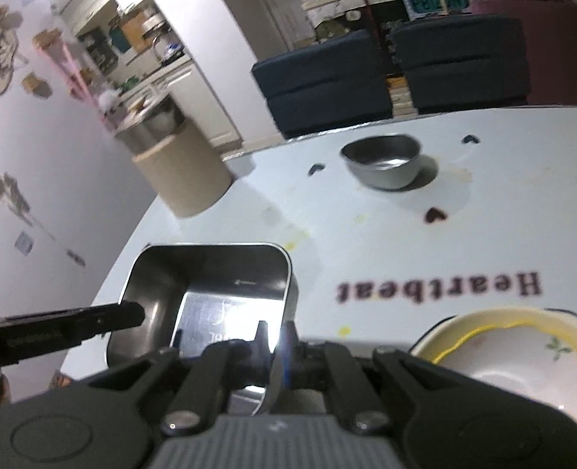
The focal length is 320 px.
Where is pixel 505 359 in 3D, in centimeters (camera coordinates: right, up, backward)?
(16.6, -9.1, -18.5)

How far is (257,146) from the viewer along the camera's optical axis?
2462 millimetres

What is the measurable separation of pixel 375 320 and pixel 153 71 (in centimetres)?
276.3

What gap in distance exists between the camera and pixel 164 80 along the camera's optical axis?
2.154m

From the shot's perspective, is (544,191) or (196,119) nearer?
(544,191)

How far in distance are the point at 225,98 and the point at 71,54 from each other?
4.672ft

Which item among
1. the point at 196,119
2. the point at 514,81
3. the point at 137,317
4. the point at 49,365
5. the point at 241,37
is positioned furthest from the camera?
the point at 196,119

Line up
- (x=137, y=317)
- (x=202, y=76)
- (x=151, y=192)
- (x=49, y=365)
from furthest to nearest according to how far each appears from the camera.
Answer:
1. (x=202, y=76)
2. (x=151, y=192)
3. (x=49, y=365)
4. (x=137, y=317)

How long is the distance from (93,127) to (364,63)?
3.024ft

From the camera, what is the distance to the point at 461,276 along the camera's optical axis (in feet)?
0.939

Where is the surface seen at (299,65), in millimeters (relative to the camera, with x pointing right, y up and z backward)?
(34, 484, -816)

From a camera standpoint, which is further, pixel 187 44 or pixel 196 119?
pixel 196 119

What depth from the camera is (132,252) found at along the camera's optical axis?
0.598 metres

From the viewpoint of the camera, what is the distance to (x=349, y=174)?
470mm

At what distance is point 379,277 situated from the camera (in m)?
0.329

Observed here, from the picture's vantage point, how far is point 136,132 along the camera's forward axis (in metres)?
0.473

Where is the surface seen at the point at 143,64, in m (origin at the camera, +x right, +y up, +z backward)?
(-1.342, 1.623, -2.459)

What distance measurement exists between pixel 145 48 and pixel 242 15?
1151 mm

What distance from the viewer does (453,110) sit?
0.767 m

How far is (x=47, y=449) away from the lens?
0.112ft

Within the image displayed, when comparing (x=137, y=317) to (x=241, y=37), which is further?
(x=241, y=37)

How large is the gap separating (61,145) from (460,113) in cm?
111.8

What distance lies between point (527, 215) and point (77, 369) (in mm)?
705
